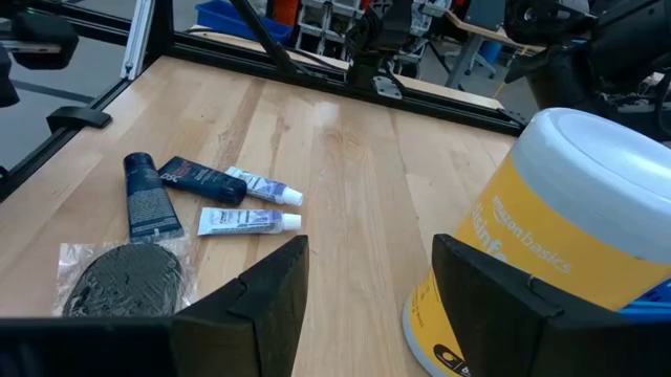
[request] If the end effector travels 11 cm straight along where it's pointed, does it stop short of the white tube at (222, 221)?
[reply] Yes
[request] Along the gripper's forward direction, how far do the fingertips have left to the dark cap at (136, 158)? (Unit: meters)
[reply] 0.243 m or so.
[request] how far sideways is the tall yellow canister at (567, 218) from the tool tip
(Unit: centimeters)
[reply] 10.6 cm to the right or so.
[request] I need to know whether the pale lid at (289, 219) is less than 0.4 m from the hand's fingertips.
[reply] Yes
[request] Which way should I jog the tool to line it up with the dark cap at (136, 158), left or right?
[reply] Left.
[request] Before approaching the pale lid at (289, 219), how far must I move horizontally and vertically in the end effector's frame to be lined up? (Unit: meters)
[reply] To center the pale lid at (289, 219) on the tool axis, the gripper moves 0.061 m to the left and 0.098 m down.
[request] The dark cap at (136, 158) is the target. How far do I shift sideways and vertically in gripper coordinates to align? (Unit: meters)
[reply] The in-plane displacement from the gripper axis to the dark cap at (136, 158) amounts to 0.220 m to the left and 0.037 m down.
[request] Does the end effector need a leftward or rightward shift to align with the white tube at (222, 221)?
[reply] For the white tube at (222, 221), it's left.
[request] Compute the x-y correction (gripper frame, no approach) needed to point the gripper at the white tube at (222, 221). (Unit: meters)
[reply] You'd move 0.126 m to the left and 0.093 m down.
